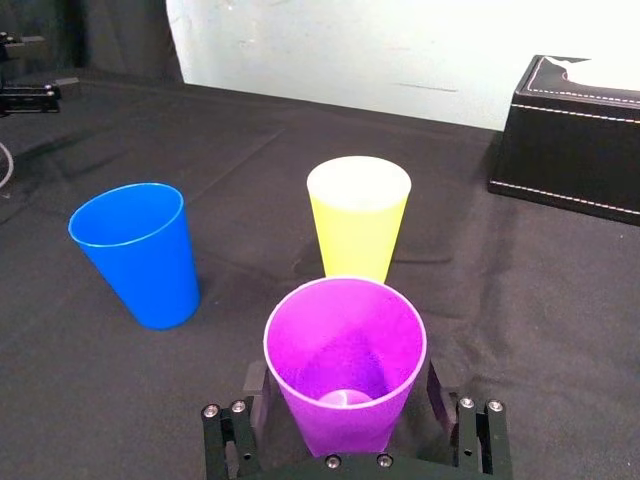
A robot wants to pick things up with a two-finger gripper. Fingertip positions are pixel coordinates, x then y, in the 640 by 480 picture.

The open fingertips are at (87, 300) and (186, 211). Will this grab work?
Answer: Yes

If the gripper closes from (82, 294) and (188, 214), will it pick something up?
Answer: Yes

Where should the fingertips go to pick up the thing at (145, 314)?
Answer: [[71, 278], [208, 227]]

